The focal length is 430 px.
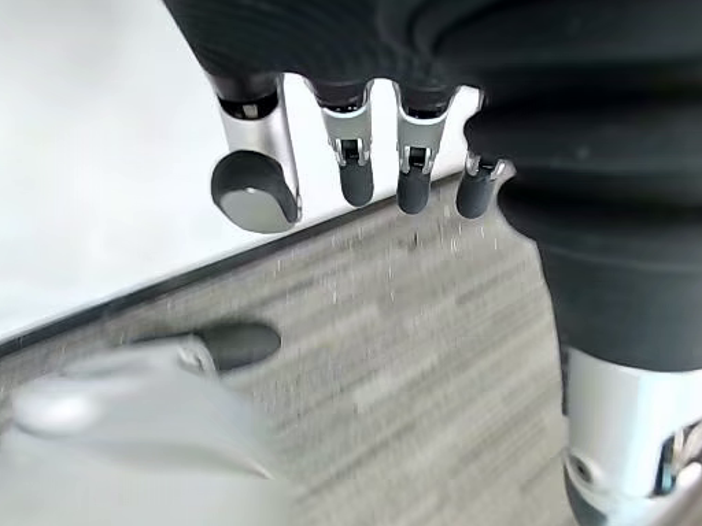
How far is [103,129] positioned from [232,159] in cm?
24.3

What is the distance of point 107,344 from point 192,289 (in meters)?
0.11

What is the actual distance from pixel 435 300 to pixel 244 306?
31.3 cm

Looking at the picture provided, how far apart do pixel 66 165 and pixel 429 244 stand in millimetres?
529

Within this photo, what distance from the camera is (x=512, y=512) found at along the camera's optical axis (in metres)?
0.71

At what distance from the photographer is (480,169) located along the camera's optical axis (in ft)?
0.48

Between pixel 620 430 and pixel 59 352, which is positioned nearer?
pixel 620 430

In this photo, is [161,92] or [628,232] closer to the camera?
[628,232]

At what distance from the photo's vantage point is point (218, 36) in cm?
7.9

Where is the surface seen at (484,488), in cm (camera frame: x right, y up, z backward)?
(23.1, -39.0, -70.0)

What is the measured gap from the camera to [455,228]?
764mm

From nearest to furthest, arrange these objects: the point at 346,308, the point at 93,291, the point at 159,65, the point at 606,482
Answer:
the point at 606,482, the point at 159,65, the point at 93,291, the point at 346,308

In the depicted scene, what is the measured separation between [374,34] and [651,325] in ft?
0.19

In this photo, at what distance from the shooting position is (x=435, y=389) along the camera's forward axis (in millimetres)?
694

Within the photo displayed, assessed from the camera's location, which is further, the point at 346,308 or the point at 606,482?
the point at 346,308

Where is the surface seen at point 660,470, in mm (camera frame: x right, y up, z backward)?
(50, -33, -63)

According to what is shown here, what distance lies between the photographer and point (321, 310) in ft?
2.11

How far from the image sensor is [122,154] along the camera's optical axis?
336 millimetres

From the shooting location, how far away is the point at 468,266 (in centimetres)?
76.1

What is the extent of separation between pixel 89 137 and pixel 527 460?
0.79m

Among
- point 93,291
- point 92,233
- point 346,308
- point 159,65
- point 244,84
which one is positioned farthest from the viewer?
point 346,308

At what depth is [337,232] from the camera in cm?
67.6

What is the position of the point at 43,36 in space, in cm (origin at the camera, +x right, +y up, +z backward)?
(-15.6, 11.4, -24.6)
